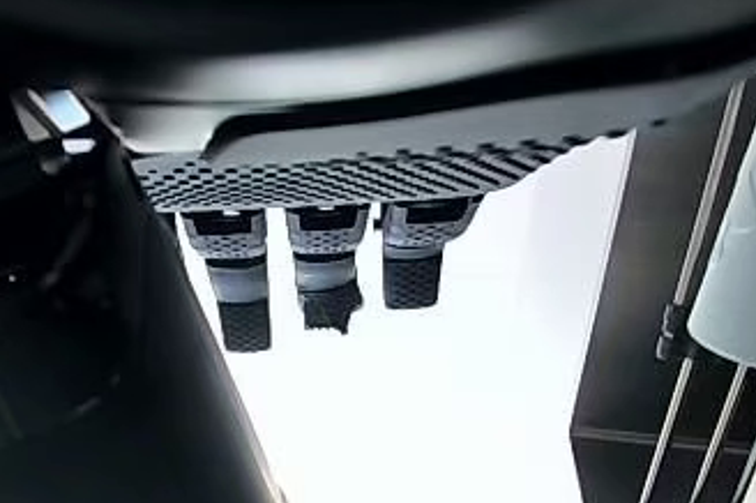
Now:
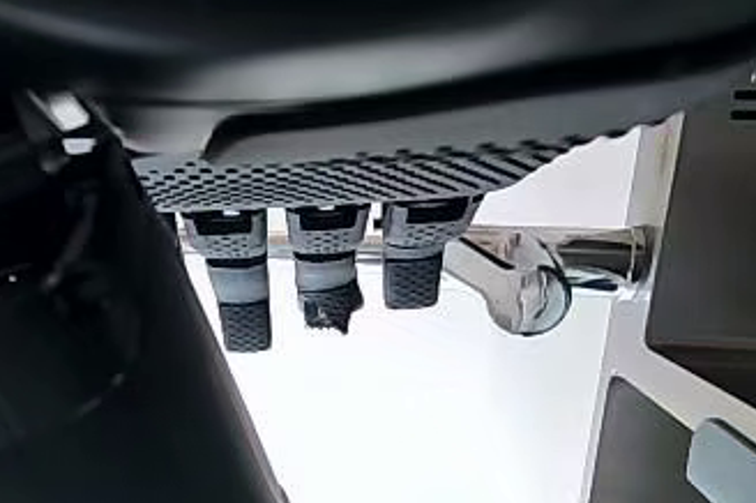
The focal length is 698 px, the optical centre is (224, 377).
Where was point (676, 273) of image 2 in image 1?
out of view
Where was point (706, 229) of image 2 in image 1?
out of view
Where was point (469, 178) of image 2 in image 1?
on the gripper
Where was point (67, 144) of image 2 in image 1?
on the gripper
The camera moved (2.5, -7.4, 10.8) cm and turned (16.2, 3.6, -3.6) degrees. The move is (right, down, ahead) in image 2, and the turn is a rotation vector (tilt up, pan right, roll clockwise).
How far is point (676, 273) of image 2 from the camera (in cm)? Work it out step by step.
Same point in image 1: out of view, so can't triangulate
Depth ~ 36.1 cm
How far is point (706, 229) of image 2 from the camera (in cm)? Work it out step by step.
Same point in image 1: out of view, so can't triangulate
Depth ~ 35.2 cm
